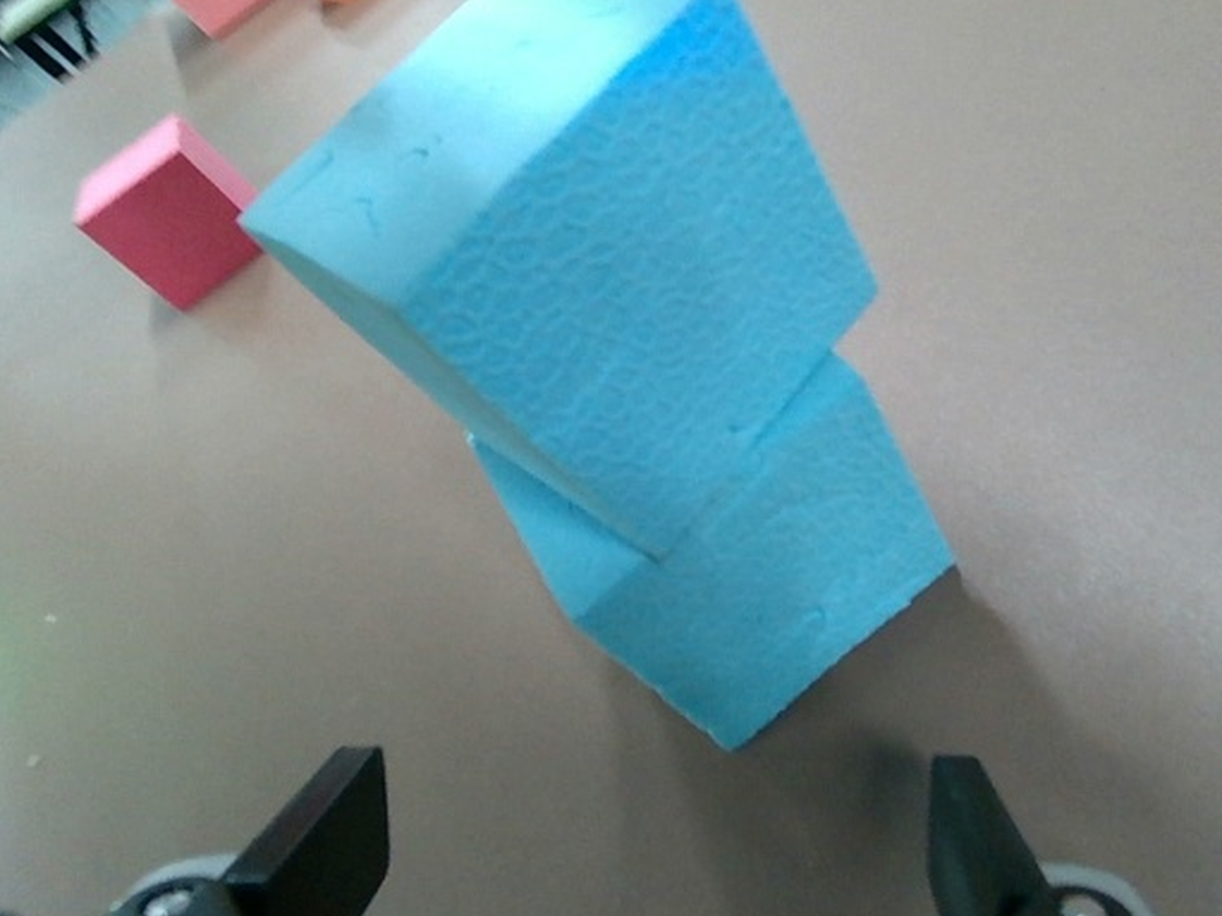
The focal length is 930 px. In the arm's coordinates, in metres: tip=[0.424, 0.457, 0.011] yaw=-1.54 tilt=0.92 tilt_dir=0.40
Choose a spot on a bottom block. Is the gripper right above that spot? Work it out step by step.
Bottom block: pixel (771, 575)
Going straight down, the gripper lands at: (719, 810)
Gap right in the picture ≈ 0.028 m
Gap up in the picture ≈ 0.024 m
Picture right, in the arm's axes = (cos(yaw), sin(yaw)) = (cos(-1.54), sin(-1.54)) = (0.031, -1.000)
Picture up, in the arm's axes = (-sin(yaw), cos(yaw)) = (1.000, 0.031)
Move = gap right · picture right + gap up · picture up = 0.028 · (0.031, -1.000) + 0.024 · (1.000, 0.031) = (0.025, -0.027) m
Target = tip + move = (0.424, 0.457) + (0.025, -0.027) = (0.449, 0.430) m
Length of the move = √(0.025² + (-0.027)²) = 0.037 m
Lined up (within 0.02 m)? 0.037 ≥ 0.02, so no
